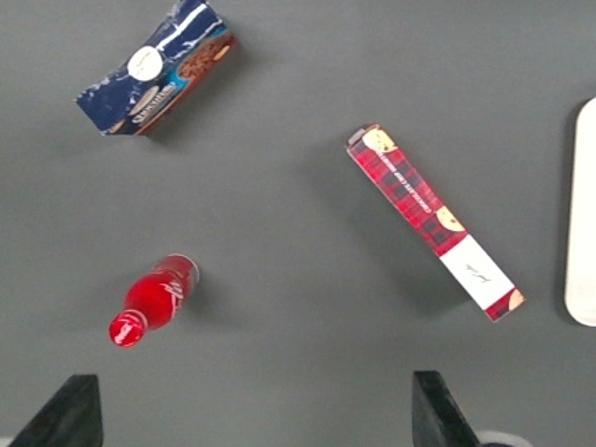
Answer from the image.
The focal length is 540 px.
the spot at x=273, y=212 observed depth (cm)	62.2
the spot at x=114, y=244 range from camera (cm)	63.3
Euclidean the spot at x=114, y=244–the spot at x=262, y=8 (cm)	32.0
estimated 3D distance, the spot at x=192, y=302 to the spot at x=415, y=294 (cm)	26.3
